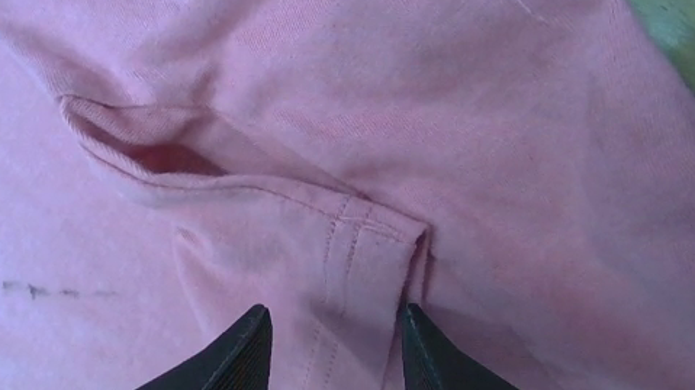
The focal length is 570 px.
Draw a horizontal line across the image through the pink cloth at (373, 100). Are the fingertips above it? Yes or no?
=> no
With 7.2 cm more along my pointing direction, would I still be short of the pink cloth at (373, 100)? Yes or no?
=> no
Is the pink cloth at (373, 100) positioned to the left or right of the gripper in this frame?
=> right
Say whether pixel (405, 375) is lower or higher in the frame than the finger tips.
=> lower
